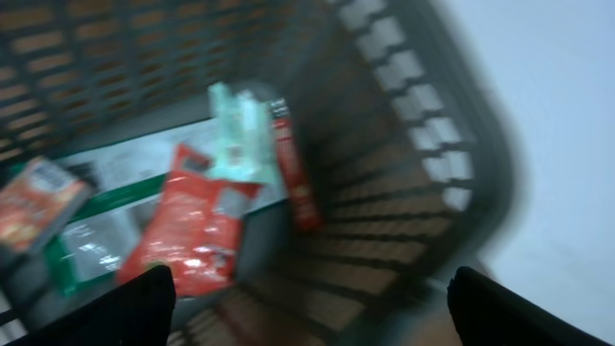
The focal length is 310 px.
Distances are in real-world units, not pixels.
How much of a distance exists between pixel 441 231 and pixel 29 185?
366mm

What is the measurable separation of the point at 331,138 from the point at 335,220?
10.8 centimetres

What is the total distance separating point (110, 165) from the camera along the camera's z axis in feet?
1.104

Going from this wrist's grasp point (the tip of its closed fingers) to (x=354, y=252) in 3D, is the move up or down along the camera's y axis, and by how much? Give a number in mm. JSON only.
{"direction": "down", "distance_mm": 40}

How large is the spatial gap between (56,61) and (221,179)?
17.8 centimetres

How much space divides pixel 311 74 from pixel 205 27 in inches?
5.46

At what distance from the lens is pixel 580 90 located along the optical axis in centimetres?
38.4

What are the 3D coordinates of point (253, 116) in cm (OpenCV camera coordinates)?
(-7.4, -7.4, 41.0)

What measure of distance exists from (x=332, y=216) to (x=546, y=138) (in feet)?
1.038

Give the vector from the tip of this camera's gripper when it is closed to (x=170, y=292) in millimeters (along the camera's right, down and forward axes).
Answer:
(-42, 3, 1)

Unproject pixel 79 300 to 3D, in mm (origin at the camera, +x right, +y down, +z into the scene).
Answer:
(-228, 125, 305)

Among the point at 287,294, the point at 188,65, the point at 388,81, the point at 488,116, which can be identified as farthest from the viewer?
the point at 188,65

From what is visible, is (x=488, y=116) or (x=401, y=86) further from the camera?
(x=401, y=86)

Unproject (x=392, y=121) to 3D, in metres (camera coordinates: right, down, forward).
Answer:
(0.087, -0.054, 0.329)

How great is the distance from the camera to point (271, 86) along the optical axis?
44.6 cm

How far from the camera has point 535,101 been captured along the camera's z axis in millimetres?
422

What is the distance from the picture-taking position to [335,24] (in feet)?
1.042

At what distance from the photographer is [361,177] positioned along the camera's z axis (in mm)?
398

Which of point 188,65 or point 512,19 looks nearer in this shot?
point 188,65

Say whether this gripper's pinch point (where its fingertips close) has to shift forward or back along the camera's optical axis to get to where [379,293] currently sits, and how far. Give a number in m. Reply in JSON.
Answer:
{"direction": "forward", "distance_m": 0.121}

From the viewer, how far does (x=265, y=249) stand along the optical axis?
0.397 m

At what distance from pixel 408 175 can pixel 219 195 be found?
0.209 m

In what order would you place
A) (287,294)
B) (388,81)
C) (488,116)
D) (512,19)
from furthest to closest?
(512,19) → (388,81) → (287,294) → (488,116)

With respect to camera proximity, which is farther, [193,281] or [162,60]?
[193,281]

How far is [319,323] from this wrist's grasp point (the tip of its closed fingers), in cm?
14.4

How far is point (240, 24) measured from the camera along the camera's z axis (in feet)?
1.036

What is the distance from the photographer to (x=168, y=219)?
324 millimetres
